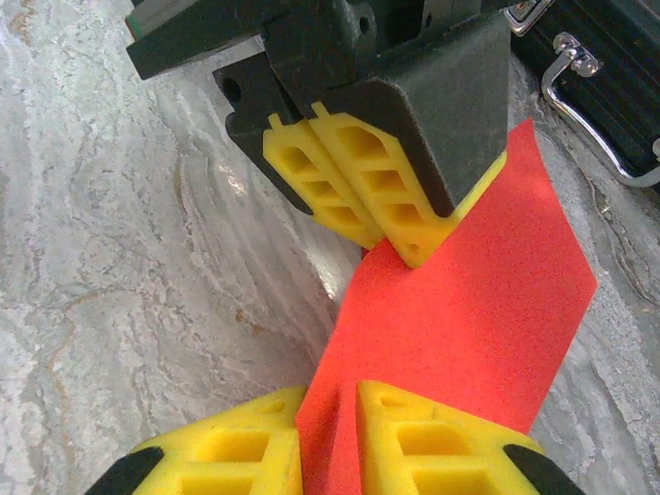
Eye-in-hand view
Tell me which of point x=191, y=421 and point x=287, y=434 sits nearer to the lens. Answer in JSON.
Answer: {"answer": "point x=287, y=434"}
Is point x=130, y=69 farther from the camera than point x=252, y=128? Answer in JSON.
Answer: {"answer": true}
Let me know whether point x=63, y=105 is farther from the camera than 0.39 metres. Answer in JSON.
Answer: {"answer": false}
